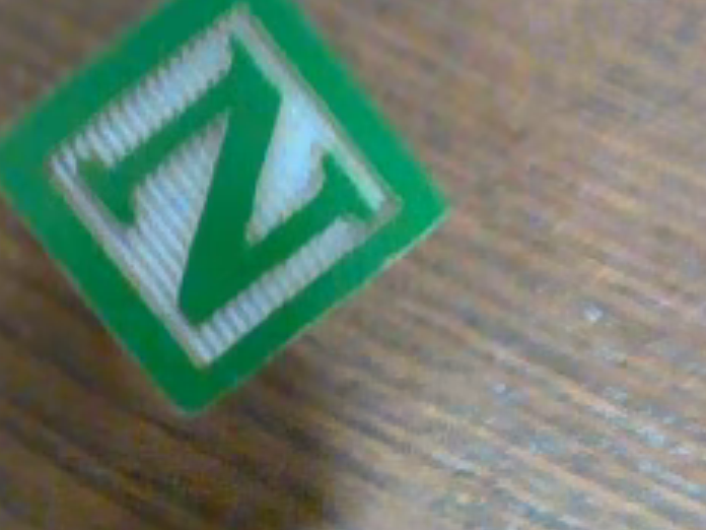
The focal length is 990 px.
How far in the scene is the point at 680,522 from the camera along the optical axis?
127 millimetres

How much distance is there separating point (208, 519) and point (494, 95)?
6.1 cm

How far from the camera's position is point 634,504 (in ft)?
0.41

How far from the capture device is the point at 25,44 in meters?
0.11

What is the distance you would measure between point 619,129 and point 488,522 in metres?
0.05

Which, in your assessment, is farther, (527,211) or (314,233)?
(527,211)

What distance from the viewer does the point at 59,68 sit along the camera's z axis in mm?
115

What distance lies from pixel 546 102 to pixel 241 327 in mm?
57

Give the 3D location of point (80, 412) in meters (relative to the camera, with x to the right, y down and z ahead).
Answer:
(-0.032, 0.017, 0.113)

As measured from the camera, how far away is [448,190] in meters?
0.12

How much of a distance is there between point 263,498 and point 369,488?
0.01 meters

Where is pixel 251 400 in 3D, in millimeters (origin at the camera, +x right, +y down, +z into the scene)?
(-12, 16, 117)

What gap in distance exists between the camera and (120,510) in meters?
0.11

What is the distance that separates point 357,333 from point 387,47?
3.4 cm

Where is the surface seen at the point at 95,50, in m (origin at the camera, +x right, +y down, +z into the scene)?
(-0.031, -0.026, 0.116)

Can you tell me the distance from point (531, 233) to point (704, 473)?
3.5cm

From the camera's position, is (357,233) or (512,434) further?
(512,434)

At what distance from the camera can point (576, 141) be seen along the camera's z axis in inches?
5.00

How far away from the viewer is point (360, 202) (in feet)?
0.29

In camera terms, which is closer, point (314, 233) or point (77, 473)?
point (314, 233)

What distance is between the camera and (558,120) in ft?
0.42
